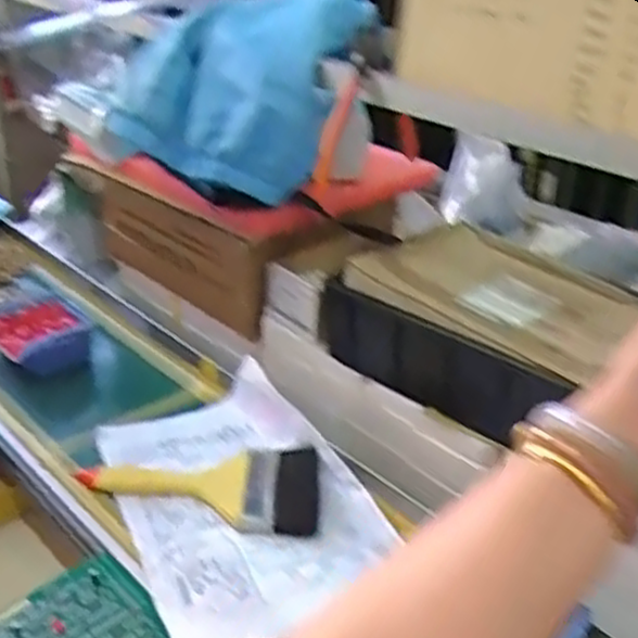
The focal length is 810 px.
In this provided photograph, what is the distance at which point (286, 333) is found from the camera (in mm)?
840

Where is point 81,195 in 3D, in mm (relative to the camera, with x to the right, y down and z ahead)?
(-312, -162, 1064)

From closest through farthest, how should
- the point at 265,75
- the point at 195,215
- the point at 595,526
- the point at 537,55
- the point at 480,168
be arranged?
1. the point at 595,526
2. the point at 537,55
3. the point at 265,75
4. the point at 195,215
5. the point at 480,168

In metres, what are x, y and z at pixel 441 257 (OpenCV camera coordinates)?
(0.118, -0.059, 0.790)

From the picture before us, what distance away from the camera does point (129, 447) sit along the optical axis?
782mm

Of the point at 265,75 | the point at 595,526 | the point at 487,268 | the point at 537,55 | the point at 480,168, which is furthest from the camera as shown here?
the point at 480,168

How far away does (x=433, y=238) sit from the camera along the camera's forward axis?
830 mm

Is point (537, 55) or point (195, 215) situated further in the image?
point (195, 215)

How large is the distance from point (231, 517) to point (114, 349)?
0.28 meters

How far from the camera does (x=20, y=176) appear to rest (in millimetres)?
1609

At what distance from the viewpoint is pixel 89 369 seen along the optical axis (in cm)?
88.2

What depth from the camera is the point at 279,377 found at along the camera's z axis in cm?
85.5

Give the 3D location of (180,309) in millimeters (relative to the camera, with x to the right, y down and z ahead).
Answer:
(-173, -12, 1015)

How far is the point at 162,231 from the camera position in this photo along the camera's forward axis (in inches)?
35.99

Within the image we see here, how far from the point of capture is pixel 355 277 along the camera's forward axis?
2.410 feet

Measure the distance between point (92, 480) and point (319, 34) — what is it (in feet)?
1.46

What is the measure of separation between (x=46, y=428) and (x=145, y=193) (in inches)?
11.39

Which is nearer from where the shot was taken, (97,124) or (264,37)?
(264,37)

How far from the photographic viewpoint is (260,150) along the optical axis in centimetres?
71.9

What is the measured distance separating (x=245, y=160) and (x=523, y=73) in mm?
258

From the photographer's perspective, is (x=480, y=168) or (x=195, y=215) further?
(x=480, y=168)

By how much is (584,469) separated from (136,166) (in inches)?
28.59

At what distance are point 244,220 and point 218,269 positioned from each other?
0.327 ft
